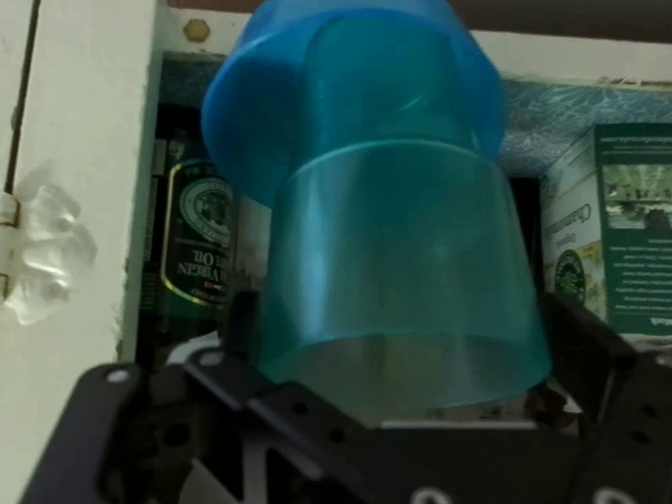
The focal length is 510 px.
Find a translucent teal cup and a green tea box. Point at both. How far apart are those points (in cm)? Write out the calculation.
Translucent teal cup: at (400, 266), depth ~ 12.5 cm
Green tea box: at (660, 232), depth ~ 25.9 cm
Difference across the image ~ 15.8 cm
Depth difference = 25.9 - 12.5 = 13.4 cm
Straight-line distance = sqrt(difference across the image**2 + depth difference**2) = sqrt(15.8**2 + 13.4**2) = 20.7 cm
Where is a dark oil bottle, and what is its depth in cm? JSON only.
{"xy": [197, 232], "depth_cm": 26.3}
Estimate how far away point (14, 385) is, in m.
0.177
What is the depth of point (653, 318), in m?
0.251
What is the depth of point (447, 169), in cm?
13.3
